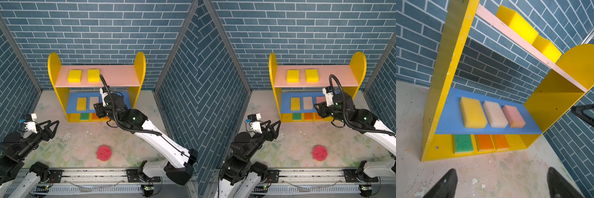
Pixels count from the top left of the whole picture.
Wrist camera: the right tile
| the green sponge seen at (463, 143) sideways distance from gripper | 14 centimeters left |
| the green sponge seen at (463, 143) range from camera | 43 centimeters |
